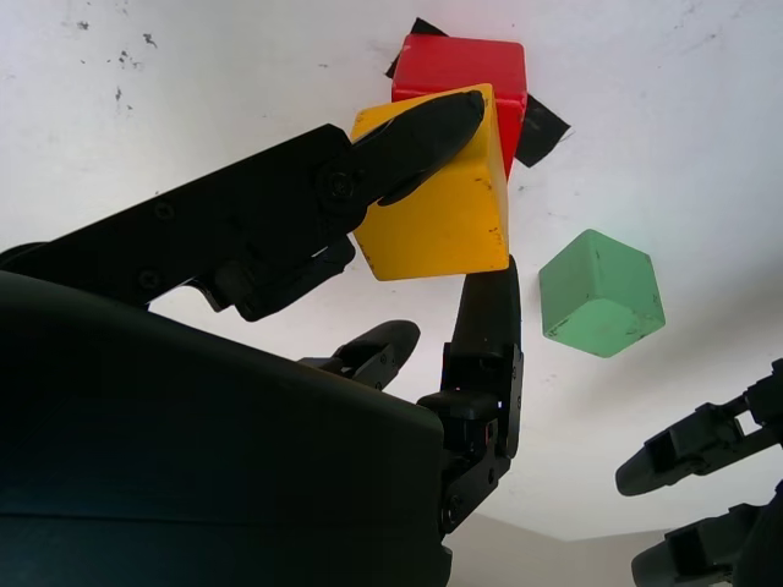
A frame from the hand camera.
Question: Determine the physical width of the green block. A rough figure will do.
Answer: 6 cm

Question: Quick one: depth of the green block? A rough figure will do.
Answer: 24 cm

